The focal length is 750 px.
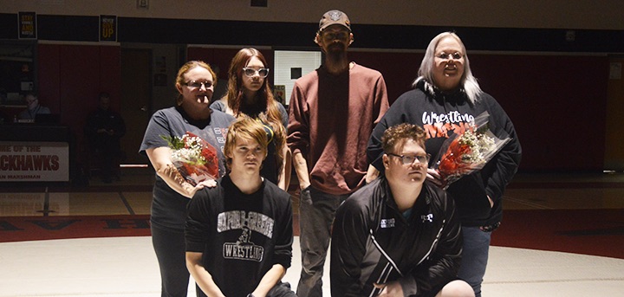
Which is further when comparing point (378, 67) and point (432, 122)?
point (378, 67)

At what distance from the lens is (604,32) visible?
563 inches

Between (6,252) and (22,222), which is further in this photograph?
(22,222)

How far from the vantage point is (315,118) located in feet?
13.0

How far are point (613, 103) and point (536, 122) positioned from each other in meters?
1.74

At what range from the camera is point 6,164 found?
11.1 m

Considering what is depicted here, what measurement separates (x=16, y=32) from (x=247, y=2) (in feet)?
12.6

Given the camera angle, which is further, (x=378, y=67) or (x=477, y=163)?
(x=378, y=67)

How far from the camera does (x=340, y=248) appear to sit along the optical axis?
10.3 feet

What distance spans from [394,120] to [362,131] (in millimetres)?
527

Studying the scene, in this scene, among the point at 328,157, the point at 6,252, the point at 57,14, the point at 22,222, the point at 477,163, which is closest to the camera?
the point at 477,163

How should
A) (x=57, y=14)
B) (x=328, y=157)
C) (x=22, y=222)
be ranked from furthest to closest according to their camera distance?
1. (x=57, y=14)
2. (x=22, y=222)
3. (x=328, y=157)

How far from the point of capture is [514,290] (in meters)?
5.38

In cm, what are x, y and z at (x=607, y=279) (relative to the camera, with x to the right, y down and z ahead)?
(228, 101, 578)

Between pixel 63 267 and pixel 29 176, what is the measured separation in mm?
5826

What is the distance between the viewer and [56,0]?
488 inches

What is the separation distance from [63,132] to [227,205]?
346 inches

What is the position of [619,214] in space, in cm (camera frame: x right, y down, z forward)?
(385, 83, 941)

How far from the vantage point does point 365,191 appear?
3.18 metres

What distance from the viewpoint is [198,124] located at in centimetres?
364

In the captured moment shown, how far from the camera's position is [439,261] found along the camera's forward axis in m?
3.23

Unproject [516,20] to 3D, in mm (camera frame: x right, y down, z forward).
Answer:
(3803, -2390, 13992)

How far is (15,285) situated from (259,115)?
256 centimetres
